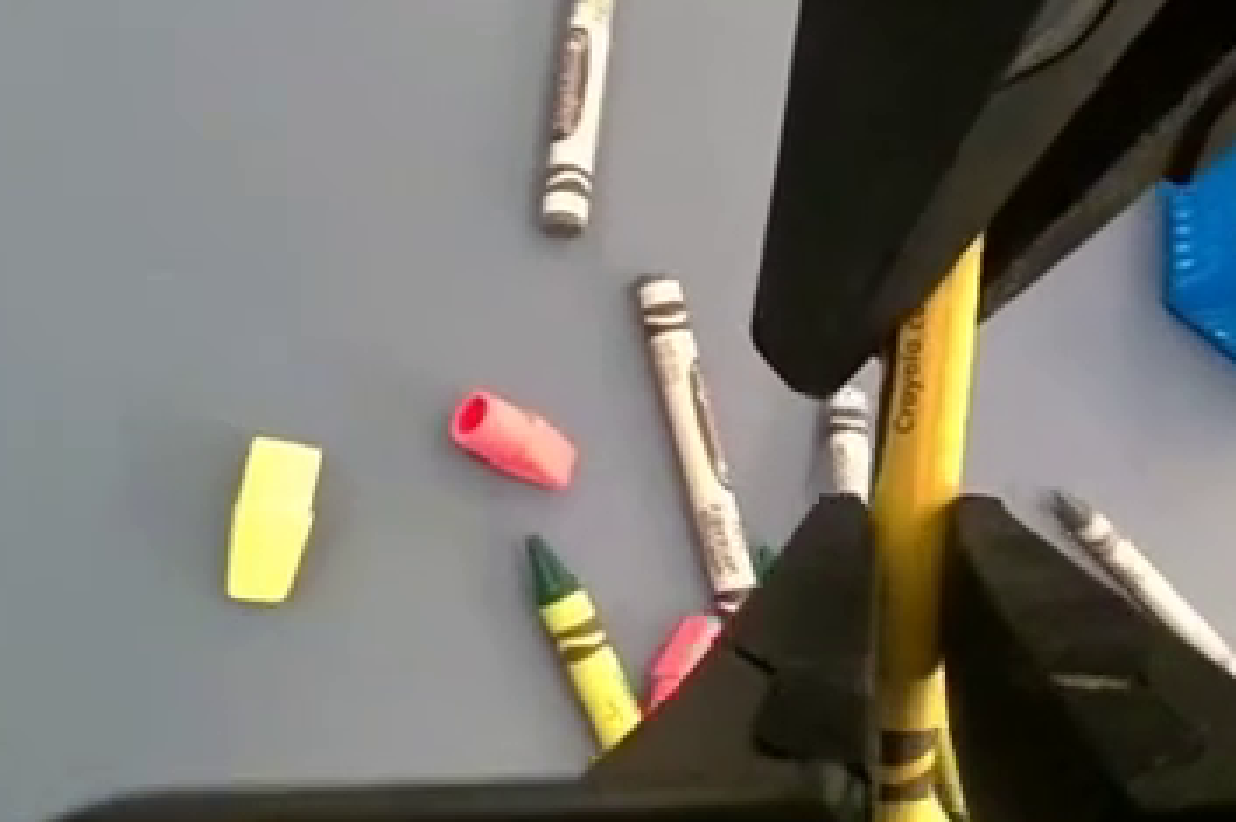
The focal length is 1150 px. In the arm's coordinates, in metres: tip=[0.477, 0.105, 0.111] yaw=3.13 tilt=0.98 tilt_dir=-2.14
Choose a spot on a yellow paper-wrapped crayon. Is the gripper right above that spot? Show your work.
Yellow paper-wrapped crayon: at (901, 449)
Spot straight below the gripper: (441, 705)
Error right in the image ≈ -0.006 m (measured parallel to the ground, though from here the point appears right of the landing spot)
Error up in the image ≈ 0.009 m
Image right, in the arm's axes = (cos(yaw), sin(yaw)) = (cos(3.13), sin(3.13)) = (-1.000, 0.012)
Image up, in the arm's axes = (-sin(yaw), cos(yaw)) = (-0.012, -1.000)
Move = error right × image right + error up × image up = -0.006 × (-1.000, 0.012) + 0.009 × (-0.012, -1.000) = (0.006, -0.009) m
Goal = tip + move = (0.477, 0.105) + (0.006, -0.009) = (0.483, 0.096) m
Distance to move = √(0.006² + (-0.009)²) = 0.011 m
Lined up (within 0.02 m)? 0.011 < 0.02, so yes
